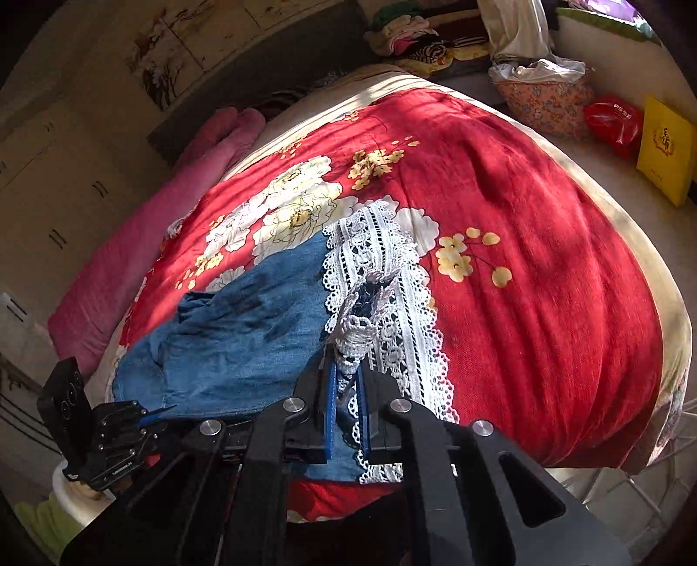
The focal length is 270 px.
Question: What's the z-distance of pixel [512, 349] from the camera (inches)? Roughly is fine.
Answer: 6

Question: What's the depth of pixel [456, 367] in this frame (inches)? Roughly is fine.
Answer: 6

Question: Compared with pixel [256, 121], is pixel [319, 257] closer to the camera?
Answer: Yep

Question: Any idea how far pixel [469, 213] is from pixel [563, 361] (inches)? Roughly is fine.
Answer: 6

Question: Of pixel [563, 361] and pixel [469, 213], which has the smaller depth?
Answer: pixel [563, 361]

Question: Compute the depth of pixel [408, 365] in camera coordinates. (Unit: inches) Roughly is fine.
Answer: 7

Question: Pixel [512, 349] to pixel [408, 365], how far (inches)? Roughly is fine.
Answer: 3

